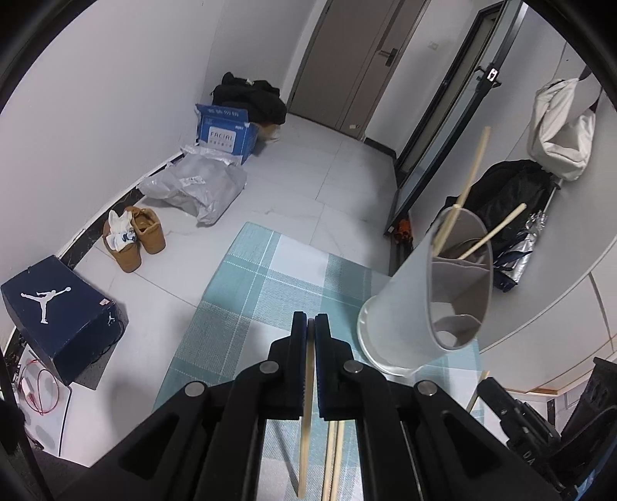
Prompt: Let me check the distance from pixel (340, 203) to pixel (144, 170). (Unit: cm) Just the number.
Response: 100.1

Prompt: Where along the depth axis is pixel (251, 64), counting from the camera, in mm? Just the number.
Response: 1138

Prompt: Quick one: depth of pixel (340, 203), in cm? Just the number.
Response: 126.8

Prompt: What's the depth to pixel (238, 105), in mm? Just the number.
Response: 906

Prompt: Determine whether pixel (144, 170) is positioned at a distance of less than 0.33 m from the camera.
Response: No

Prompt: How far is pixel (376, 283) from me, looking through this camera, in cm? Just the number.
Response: 34.8

